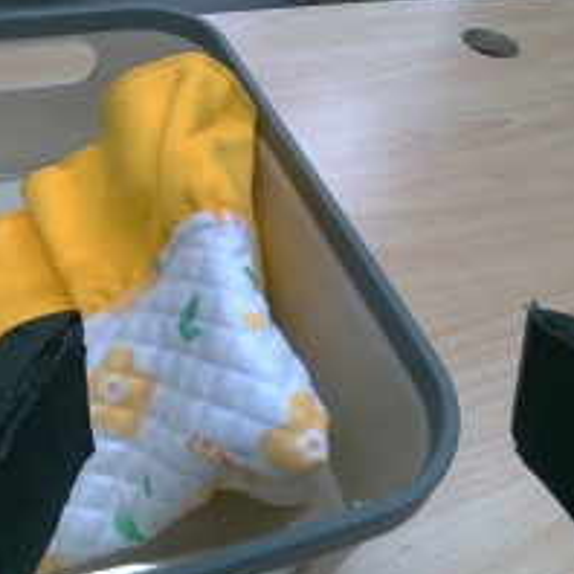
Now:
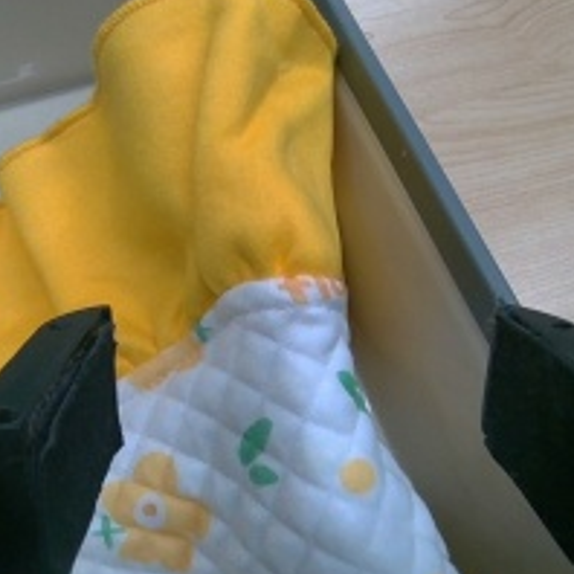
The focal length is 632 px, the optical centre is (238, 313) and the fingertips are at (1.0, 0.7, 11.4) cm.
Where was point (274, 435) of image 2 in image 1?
[201, 304]
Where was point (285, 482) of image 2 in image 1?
[206, 332]
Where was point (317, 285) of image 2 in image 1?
[231, 215]
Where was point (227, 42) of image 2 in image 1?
[185, 92]
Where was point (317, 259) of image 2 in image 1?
[233, 202]
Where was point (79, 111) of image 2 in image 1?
[85, 151]
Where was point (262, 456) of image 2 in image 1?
[192, 322]
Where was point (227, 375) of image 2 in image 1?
[173, 282]
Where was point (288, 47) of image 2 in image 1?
[224, 106]
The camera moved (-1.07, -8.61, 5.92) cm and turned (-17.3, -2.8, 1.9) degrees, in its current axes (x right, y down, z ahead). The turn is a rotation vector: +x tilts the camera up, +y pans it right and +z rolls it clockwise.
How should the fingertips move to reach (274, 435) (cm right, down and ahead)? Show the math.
Match in image 1: (201, 304)
Lens distortion: small
Corrected for the turn = (201, 304) rotated by (17.3, 2.8, -1.9) degrees = (227, 107)
Disparity in y = 107 - 435 = -328 px
Pixels from centre = 107 - 313 = -206 px
Depth = (focal length * move down - pixels from centre * move ahead) / disparity = (632 * (-8.61) - (-206) * 5.92) / (-328) = (-5441.52 - (-1219.52)) / (-328) = -4222 / (-328) = 12.9 cm
Right of the camera = (x - centre x) * depth / focal length = (274 - 238) * 12.9 / 632 = 0.7 cm
Down from the camera = (y - centre y) * depth / focal length = (435 - 313) * 12.9 / 632 = 2.5 cm
From the fingertips = (right, down, depth) - fingertips = (0.7, 2.5, 12.9) - (1.0, 0.7, 11.4) = (-0.3, 1.8, 1.5) cm
Between the fingers? no
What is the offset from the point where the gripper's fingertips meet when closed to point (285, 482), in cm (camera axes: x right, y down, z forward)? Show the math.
Match in image 1: (206, 332)
Lens distortion: small
Corrected for the turn = (206, 332) rotated by (17.3, 2.8, -1.9) degrees = (234, 137)
Disparity in y = 137 - 482 = -345 px
Pixels from centre = 137 - 313 = -176 px
Depth = (focal length * move down - pixels from centre * move ahead) / disparity = (632 * (-8.61) - (-176) * 5.92) / (-345) = (-5441.52 - (-1041.92)) / (-345) = -4399.6 / (-345) = 12.8 cm
Right of the camera = (x - centre x) * depth / focal length = (285 - 238) * 12.8 / 632 = 1.0 cm
Down from the camera = (y - centre y) * depth / focal length = (482 - 313) * 12.8 / 632 = 3.4 cm
From the fingertips = (right, down, depth) - fingertips = (1.0, 3.4, 12.8) - (1.0, 0.7, 11.4) = (0.0, 2.7, 1.4) cm
Between the fingers? no
